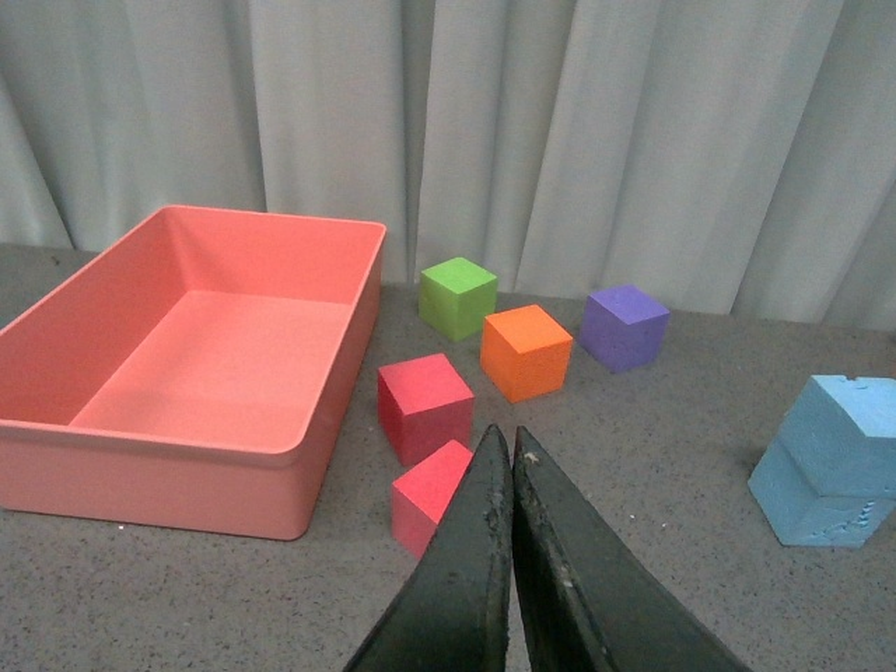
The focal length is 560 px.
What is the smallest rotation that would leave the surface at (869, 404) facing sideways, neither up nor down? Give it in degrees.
87
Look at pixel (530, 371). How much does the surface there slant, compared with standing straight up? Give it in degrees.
2
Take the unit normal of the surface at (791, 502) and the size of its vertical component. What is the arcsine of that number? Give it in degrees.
2
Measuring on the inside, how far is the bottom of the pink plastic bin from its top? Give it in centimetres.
9.9
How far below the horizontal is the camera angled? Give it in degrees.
34
